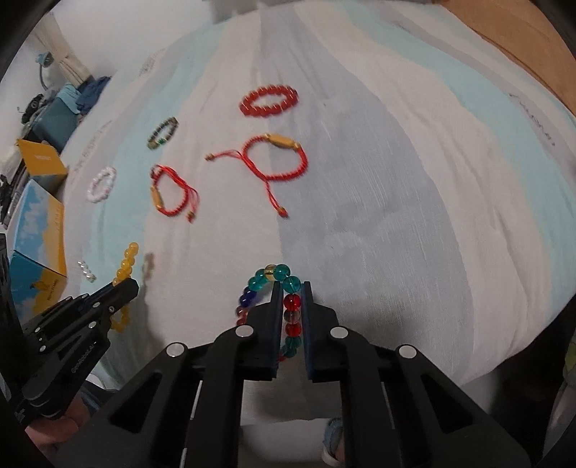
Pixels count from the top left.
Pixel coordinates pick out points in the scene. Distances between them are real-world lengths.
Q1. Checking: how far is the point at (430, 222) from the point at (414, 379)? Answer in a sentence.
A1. Taking depth into account, the point at (430, 222) and the point at (414, 379) are 0.149 meters apart.

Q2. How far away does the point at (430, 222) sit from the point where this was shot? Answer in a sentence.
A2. Relative to the camera, the point at (430, 222) sits at a depth of 0.162 meters.

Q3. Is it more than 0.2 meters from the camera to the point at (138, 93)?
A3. yes

